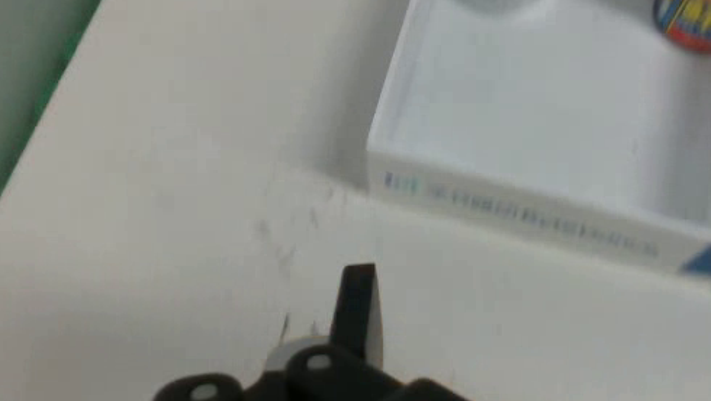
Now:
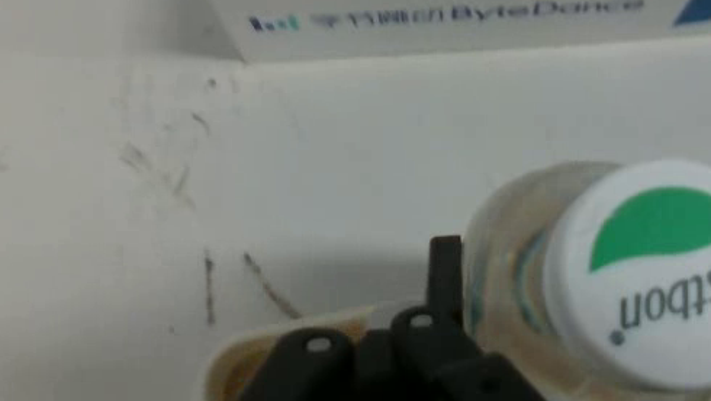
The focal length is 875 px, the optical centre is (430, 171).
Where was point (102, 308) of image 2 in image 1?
[201, 330]
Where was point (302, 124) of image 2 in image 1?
[386, 247]
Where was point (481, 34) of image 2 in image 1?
[539, 234]
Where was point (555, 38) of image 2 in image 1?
[587, 251]
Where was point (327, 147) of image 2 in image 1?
[397, 270]
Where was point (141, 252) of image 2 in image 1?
[242, 299]
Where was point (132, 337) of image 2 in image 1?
[215, 359]
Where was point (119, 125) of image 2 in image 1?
[259, 203]
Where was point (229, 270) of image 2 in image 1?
[299, 335]
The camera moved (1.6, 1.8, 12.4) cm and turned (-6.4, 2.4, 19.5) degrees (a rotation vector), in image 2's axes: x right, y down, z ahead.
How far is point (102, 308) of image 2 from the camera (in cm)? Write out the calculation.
Same point in image 1: (201, 330)
Lens distortion: small
Without the rotation = (201, 330) rotated by (6.4, -2.4, -19.5) degrees = (216, 306)
Disparity in x = 216 - 102 = 114 px
Pixels from centre = 216 - 430 = -214 px
Depth = (focal length · move right - pixels from centre · move ahead) / disparity = (875 · 1.6 - (-214) · 12.4) / 114 = (1400 - (-2653.6)) / 114 = 4053.6 / 114 = 35.6 cm
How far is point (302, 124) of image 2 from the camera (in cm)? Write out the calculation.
Same point in image 1: (386, 247)
Lens distortion: small
Without the rotation = (386, 247) rotated by (6.4, -2.4, -19.5) degrees = (362, 167)
Disparity in x = 362 - 302 = 60 px
Pixels from centre = 362 - 430 = -68 px
Depth = (focal length · move right - pixels from centre · move ahead) / disparity = (875 · 1.6 - (-68) · 12.4) / 60 = (1400 - (-843.2)) / 60 = 2243.2 / 60 = 37.4 cm
